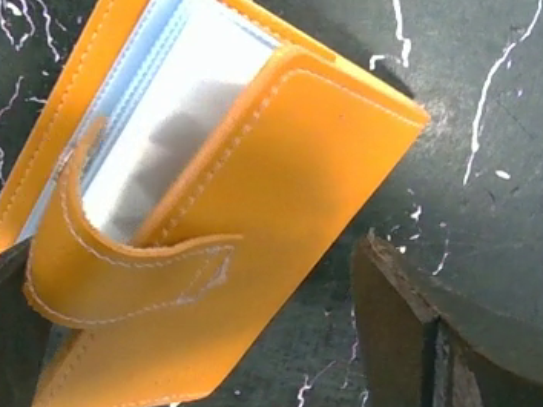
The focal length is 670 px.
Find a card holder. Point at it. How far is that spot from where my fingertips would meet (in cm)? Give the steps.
Where the fingertips would meet: pixel (200, 251), depth: about 14.9 cm
Card holder: pixel (322, 138), depth: about 13.9 cm
Forward = object depth - fingertip depth = 13.9 - 14.9 = -1.0 cm
Right of the fingertips: about 2.6 cm
Down from the fingertips: about -2.5 cm
Total distance = sqrt(forward^2 + right^2 + down^2) = sqrt((-1.0)^2 + 2.6^2 + (-2.5)^2) = 3.7 cm
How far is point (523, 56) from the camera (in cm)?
17.1
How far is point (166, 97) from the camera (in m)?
0.150
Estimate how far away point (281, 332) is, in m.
0.206
